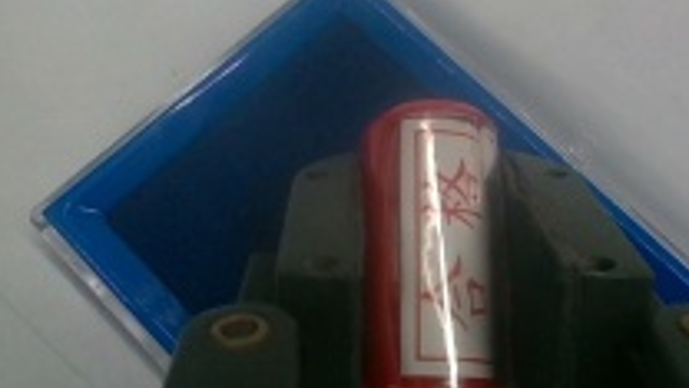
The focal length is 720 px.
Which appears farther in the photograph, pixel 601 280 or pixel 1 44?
pixel 1 44

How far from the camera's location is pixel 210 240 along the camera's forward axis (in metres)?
0.140

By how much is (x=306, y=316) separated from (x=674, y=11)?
144 mm

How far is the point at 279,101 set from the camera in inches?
5.86

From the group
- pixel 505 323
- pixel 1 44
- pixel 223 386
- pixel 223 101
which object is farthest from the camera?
pixel 1 44

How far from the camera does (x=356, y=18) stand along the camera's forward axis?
155mm

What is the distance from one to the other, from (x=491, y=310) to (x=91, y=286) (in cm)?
9.4

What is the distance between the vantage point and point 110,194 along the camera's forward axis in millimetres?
140

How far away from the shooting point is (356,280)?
0.250 ft

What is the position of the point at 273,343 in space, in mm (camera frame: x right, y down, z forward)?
(-7, 14, 69)

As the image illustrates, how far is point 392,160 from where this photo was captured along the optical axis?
0.320 feet

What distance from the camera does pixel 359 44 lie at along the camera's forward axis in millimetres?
154

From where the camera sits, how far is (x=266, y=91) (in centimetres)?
14.9

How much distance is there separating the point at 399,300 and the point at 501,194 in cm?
2.0

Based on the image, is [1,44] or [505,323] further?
[1,44]

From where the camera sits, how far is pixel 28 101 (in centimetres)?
16.4

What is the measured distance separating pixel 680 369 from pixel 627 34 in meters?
0.129

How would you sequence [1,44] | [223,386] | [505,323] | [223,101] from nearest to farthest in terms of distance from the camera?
[223,386] → [505,323] → [223,101] → [1,44]

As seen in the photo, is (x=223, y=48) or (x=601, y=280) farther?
(x=223, y=48)

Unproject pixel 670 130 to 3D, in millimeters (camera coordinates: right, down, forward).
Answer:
(77, -15, 166)

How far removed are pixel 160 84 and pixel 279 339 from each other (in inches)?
4.34

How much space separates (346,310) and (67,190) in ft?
0.277

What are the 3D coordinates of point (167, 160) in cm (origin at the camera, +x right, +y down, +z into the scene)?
(-3.5, -0.7, 14.3)
